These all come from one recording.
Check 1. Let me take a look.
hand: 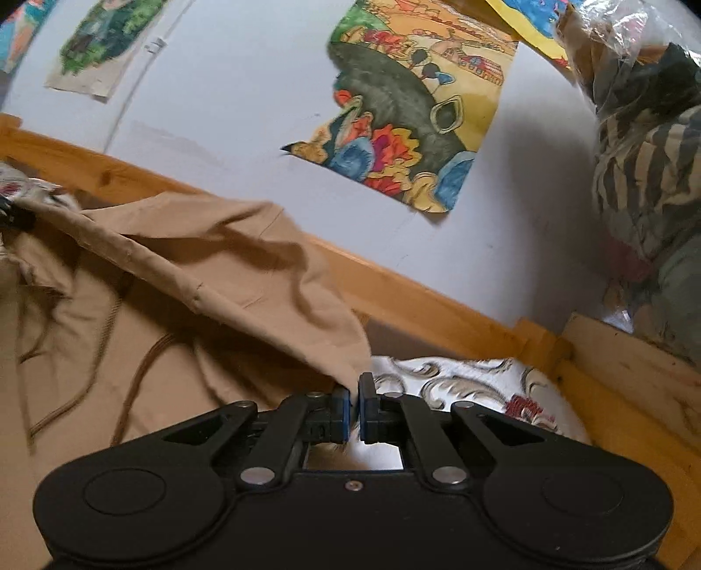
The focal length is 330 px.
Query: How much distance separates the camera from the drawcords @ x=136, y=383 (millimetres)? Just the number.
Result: 189
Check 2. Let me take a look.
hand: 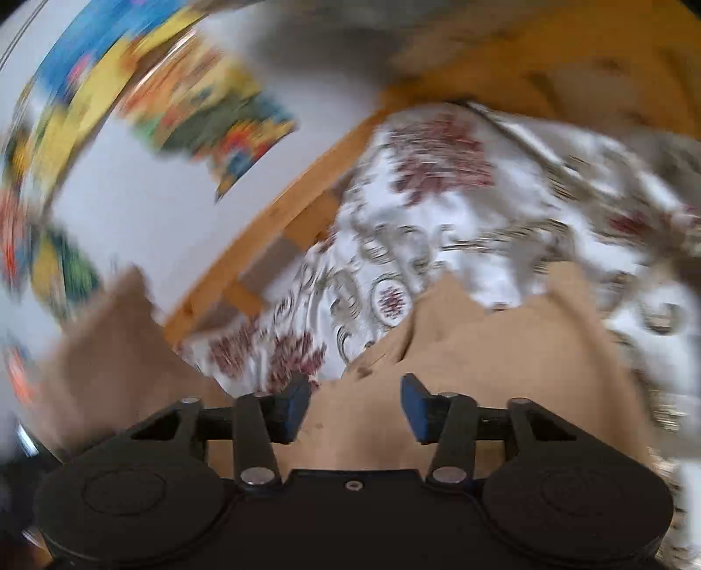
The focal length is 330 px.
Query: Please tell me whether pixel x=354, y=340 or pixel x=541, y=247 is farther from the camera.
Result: pixel x=354, y=340
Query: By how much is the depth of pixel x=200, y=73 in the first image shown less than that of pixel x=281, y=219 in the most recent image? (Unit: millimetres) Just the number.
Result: 255
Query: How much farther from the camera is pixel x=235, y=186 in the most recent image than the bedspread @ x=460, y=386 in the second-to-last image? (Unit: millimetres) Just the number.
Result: 375
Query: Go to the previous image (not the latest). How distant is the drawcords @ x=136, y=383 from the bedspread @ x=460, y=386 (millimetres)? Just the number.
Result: 261
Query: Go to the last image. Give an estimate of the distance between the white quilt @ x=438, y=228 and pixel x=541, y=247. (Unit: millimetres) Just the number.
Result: 127
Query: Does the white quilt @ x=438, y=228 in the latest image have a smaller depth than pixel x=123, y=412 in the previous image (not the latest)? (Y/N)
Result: N
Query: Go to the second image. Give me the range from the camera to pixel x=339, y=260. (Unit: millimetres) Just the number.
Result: 509
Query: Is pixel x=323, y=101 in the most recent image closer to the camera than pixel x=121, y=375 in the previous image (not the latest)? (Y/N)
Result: N
